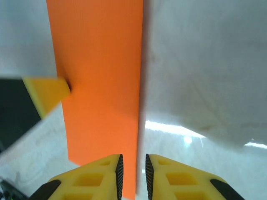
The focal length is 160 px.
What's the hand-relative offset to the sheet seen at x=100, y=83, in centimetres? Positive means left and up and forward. (3, 3, 6)
